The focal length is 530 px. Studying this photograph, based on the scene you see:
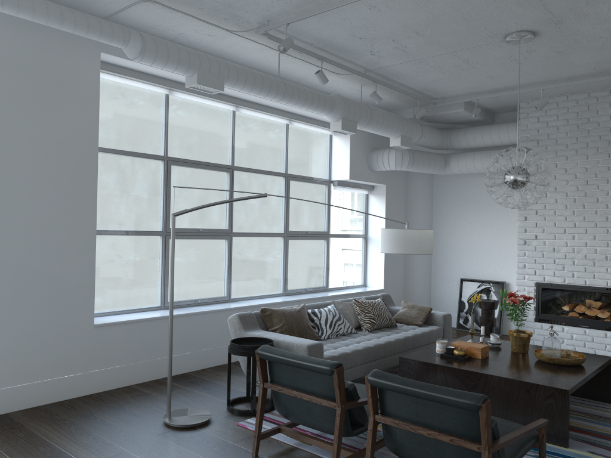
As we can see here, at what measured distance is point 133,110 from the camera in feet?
66.3

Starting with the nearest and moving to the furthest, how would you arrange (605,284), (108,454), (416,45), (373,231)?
(108,454) < (416,45) < (605,284) < (373,231)

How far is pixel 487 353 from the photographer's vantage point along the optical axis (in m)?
4.47

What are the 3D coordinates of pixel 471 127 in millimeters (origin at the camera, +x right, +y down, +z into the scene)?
(2388, -1453, 7604)

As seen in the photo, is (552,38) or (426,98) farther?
(426,98)

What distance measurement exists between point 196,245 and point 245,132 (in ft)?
20.7

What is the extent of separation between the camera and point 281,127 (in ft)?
85.8

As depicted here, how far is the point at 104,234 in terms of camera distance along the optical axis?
194 inches

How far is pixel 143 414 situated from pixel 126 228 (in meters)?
15.2

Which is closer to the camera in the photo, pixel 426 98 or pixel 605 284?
pixel 605 284

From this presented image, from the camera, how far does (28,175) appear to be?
412 centimetres

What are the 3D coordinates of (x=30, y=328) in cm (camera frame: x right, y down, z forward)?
(-215, 78, 414)

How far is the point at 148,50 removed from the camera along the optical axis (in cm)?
410

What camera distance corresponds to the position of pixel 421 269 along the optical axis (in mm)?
8355

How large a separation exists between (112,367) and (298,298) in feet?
8.31

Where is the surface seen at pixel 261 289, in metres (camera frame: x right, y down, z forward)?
(-2.08, 2.84, 24.81)

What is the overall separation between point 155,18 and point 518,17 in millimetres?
3039

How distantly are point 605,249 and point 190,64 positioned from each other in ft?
17.0

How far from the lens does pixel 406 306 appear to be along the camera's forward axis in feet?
20.2

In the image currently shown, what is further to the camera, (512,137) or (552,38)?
(512,137)

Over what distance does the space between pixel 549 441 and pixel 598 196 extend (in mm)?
3797

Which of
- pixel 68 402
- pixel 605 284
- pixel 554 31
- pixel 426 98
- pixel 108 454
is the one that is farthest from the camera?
pixel 426 98

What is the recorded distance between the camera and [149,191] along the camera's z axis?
19.5m
